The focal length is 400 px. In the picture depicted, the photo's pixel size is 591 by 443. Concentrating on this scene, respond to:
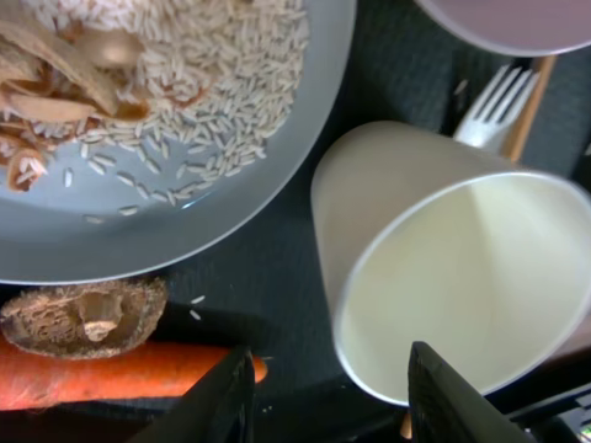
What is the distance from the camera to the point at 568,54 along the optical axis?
0.523 ft

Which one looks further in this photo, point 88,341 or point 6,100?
point 88,341

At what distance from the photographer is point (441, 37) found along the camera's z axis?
0.149 metres

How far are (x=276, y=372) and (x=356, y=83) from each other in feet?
0.506

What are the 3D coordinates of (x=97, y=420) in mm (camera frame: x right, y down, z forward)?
(-98, 99, 207)

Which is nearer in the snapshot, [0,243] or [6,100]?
[6,100]

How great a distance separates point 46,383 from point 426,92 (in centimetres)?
18.7

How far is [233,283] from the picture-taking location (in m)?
0.188

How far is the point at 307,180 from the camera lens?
0.169 meters

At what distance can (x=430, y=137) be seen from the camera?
0.431ft

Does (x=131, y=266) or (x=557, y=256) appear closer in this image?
(x=557, y=256)

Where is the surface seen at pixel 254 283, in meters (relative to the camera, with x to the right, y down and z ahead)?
(-0.019, 0.029, 0.189)

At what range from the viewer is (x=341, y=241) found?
4.12 inches

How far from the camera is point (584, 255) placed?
10.1cm

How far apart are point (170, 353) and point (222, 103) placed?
0.113m

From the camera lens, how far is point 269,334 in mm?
205

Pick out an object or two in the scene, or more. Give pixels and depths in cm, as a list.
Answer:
- carrot [75,375]: 16.6 cm
- small white cup [457,283]: 13.9 cm

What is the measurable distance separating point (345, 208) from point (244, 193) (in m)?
0.052
